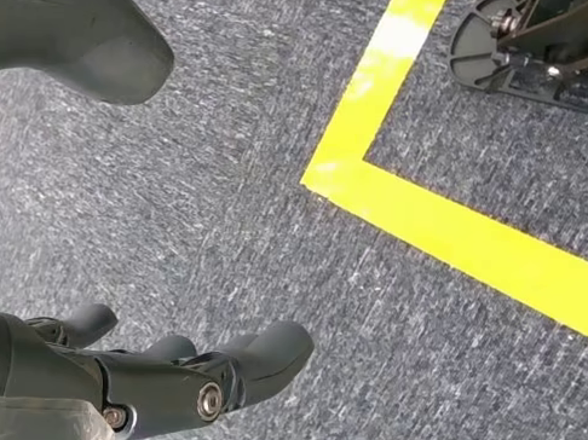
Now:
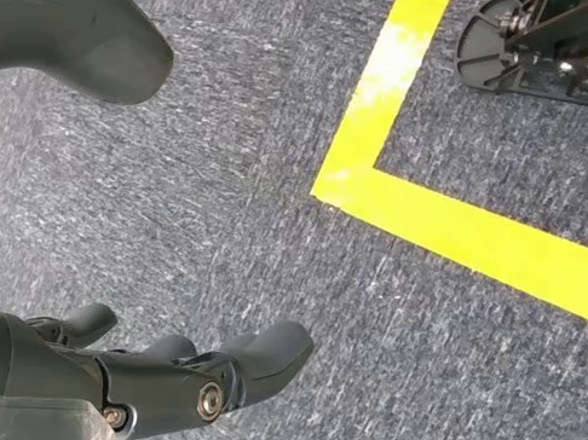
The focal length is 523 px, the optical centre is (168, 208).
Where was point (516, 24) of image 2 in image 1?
[507, 25]
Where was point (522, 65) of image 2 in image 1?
[513, 66]
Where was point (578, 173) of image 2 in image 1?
[561, 177]
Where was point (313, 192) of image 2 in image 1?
[303, 181]
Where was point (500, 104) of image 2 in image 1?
[490, 103]
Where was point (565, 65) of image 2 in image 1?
[553, 70]
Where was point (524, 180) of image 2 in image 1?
[507, 181]
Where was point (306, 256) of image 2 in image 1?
[293, 244]
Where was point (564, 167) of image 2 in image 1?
[547, 170]
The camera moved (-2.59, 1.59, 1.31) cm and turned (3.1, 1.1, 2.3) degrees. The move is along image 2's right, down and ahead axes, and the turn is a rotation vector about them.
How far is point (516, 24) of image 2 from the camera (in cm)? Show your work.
Same point in image 1: (507, 25)
Lens distortion: small
With the camera's turn undone = (507, 25) rotated by (-3.1, -1.1, -2.3) degrees = (480, 45)
Shift in x = 480 − 516 = -36 px
Pixels from centre = 480 − 168 = 312 px
Depth = (focal length × move right − pixels from centre × move ahead) ÷ shift = (523 × (-2.59) − 312 × 1.31) ÷ (-36) = (-1354.57 − 408.72) ÷ (-36) = -1763.29 ÷ (-36) = 49.0 cm
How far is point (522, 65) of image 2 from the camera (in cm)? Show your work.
Same point in image 1: (513, 66)
Lens distortion: small
With the camera's turn undone = (513, 66) rotated by (-3.1, -1.1, -2.3) degrees = (489, 84)
Shift in x = 489 − 522 = -33 px
Pixels from centre = 489 − 168 = 321 px
Depth = (focal length × move right − pixels from centre × move ahead) ÷ shift = (523 × (-2.59) − 321 × 1.31) ÷ (-33) = (-1354.57 − 420.51) ÷ (-33) = -1775.08 ÷ (-33) = 53.8 cm
